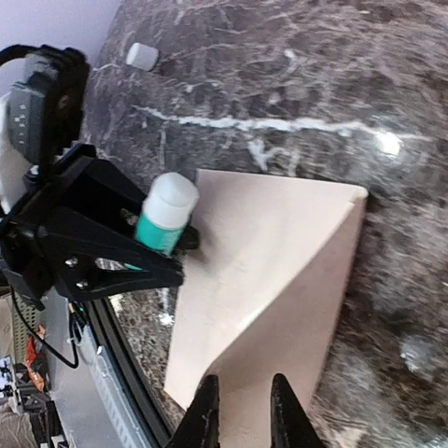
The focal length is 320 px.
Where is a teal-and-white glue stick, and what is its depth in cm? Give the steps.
Position in the image: (168, 207)
Edge pixels: (145, 201), (187, 221)
Size in the image = √((187 - 145)² + (221 - 201)²) = 47 px
Physical size ≈ 2.2 cm
Distance = focal length · physical size / size in the image = 320 · 2.2 / 47 = 15.0 cm
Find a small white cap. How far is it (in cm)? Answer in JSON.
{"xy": [143, 56], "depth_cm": 26.1}
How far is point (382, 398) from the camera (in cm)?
10.3
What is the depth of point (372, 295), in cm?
11.3
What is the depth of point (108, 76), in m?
0.384
